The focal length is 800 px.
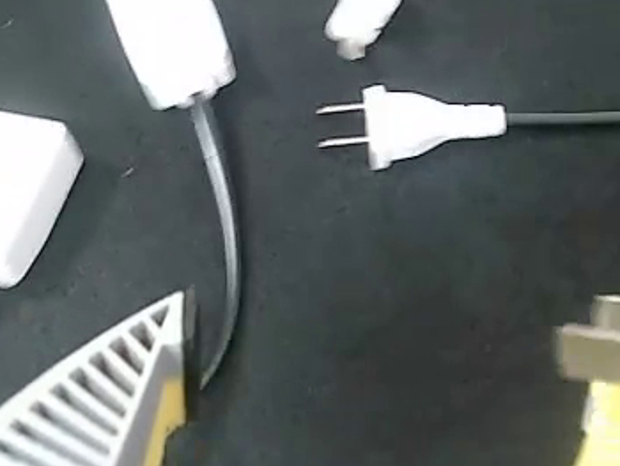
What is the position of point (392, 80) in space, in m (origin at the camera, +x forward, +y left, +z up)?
(0.256, -0.026, 0.049)

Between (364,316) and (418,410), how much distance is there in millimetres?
29

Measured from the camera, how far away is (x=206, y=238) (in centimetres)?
24.2

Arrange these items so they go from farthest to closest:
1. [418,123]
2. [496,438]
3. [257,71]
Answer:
[257,71]
[418,123]
[496,438]

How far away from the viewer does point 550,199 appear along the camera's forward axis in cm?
23.5

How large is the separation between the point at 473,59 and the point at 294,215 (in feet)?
0.247

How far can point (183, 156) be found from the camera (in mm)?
258

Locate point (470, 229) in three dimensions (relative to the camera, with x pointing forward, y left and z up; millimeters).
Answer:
(234, -46, 1)

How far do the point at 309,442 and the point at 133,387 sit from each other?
0.359 ft

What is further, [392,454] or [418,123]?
[418,123]

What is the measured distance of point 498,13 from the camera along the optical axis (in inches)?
10.20

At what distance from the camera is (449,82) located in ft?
0.825

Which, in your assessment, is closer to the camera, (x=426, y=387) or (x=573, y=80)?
(x=426, y=387)

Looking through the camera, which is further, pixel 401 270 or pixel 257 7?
pixel 257 7

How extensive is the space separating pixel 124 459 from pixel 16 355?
0.149 m

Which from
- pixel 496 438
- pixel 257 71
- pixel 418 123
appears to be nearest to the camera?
pixel 496 438

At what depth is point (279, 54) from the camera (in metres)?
0.273

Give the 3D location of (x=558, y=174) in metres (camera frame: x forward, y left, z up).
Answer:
(0.237, -0.072, 0.017)

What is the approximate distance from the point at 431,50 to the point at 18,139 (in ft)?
0.437

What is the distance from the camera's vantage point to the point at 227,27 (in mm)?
281

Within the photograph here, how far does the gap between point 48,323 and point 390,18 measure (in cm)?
14.6

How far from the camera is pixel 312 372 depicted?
0.218 meters

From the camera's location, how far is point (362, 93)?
258 millimetres
